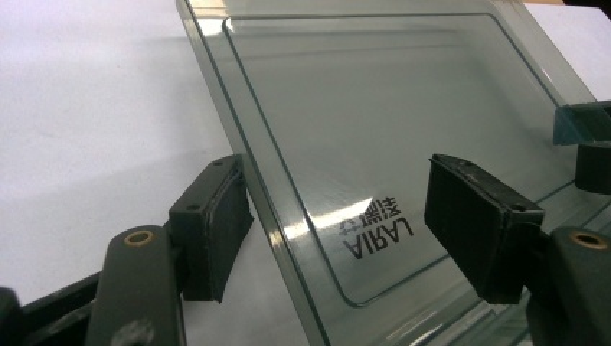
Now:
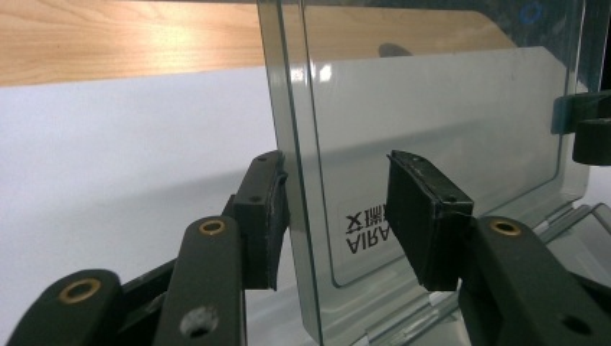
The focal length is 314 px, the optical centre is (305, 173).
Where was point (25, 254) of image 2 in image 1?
out of view
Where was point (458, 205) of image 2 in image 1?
on the gripper
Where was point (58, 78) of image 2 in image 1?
out of view
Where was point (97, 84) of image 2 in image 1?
out of view
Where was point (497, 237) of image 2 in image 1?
on the gripper
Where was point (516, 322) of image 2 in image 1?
on the gripper
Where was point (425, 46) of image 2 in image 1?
out of view
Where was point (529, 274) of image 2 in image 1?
on the gripper
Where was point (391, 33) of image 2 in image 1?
out of view
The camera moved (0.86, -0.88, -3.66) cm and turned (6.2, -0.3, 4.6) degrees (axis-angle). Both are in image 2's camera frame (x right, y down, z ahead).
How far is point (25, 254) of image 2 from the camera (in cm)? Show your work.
Match in image 1: out of view, so can't triangulate
Depth ≈ 11.7 cm
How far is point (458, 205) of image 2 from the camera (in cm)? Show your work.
Match in image 1: it moves with the camera, so can't triangulate
Depth ≈ 7.3 cm
